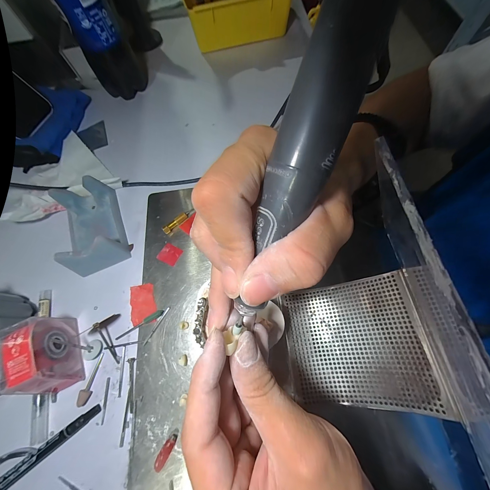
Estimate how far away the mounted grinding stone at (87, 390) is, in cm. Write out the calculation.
Edges: (104, 353), (76, 403)
True span ≈ 5.6 cm
Apparent span = √((104 − 76)² + (403 − 353)²) = 57 px
Focal length ≈ 210 px
Depth = focal length × true span ÷ apparent span = 210 × 5.6 ÷ 57 = 20.6 cm
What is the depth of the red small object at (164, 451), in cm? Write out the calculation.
Edges: (176, 430), (155, 471)
True span ≈ 4.0 cm
Apparent span = √((176 − 155)² + (471 − 430)²) = 46 px
Depth = focal length × true span ÷ apparent span = 210 × 4.0 ÷ 46 = 18.3 cm
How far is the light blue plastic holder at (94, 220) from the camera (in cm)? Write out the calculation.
Edges: (83, 176), (108, 268)
True span ≈ 11.2 cm
Apparent span = √((108 − 83)² + (268 − 176)²) = 95 px
Depth = focal length × true span ÷ apparent span = 210 × 11.2 ÷ 95 = 24.8 cm
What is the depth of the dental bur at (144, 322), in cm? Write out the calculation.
Edges: (115, 339), (163, 310)
True span ≈ 6.0 cm
Apparent span = √((163 − 115)² + (339 − 310)²) = 56 px
Depth = focal length × true span ÷ apparent span = 210 × 6.0 ÷ 56 = 22.5 cm
